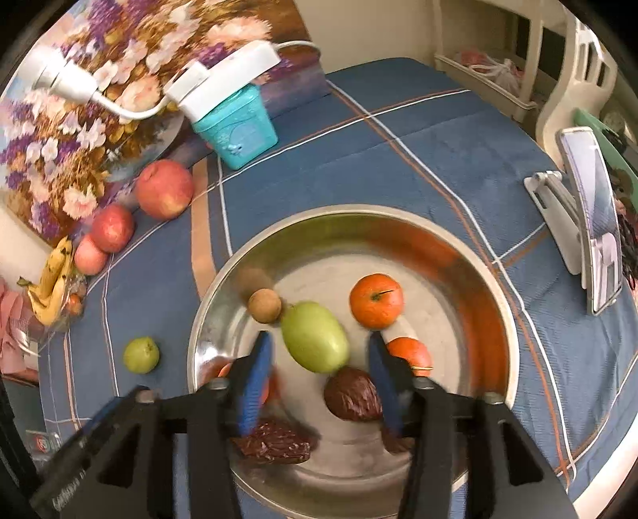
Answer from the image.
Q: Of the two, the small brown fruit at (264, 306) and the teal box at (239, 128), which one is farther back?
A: The teal box
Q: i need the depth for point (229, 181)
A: 25.9 centimetres
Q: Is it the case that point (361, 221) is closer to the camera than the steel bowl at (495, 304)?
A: No
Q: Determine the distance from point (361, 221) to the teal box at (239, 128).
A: 17.4 centimetres
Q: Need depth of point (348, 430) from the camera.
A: 14.8 centimetres
